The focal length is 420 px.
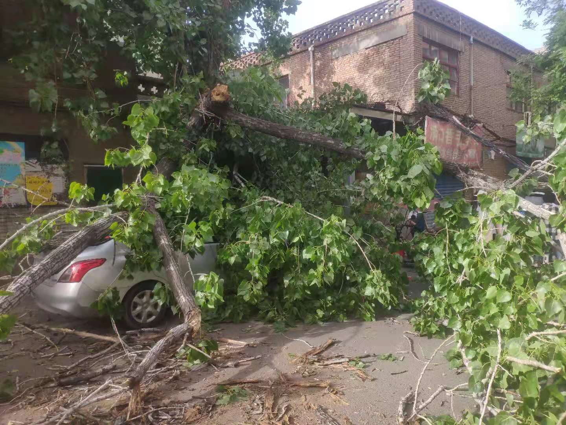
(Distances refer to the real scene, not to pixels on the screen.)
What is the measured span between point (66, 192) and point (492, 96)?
51.4ft

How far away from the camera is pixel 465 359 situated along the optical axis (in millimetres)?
3643

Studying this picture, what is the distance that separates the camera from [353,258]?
593cm

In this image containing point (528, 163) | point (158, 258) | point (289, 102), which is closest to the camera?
point (158, 258)

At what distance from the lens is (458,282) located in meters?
3.89

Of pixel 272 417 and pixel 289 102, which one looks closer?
pixel 272 417

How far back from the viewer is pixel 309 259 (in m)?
5.45

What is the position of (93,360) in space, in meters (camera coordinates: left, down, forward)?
(2.03, 1.58, 4.52)

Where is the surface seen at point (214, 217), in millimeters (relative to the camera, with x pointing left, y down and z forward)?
(868, 58, 5371)

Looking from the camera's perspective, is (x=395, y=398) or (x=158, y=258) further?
(x=158, y=258)

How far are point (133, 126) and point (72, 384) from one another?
263 cm

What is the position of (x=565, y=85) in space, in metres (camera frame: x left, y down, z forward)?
(-9.39, -4.20, 14.01)

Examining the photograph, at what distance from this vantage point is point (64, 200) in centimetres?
802

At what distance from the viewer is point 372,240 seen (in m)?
6.36

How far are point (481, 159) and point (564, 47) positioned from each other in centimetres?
432

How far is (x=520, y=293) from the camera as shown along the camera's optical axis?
299 cm

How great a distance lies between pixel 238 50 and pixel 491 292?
7.51 metres

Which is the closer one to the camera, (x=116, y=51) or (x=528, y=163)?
(x=116, y=51)

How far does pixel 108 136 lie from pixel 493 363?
574 centimetres

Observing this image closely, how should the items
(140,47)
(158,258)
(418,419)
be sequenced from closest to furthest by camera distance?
(418,419)
(158,258)
(140,47)

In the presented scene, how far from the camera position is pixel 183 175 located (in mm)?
4852

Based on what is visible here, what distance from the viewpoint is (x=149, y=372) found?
401 cm

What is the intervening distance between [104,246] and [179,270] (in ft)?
4.77
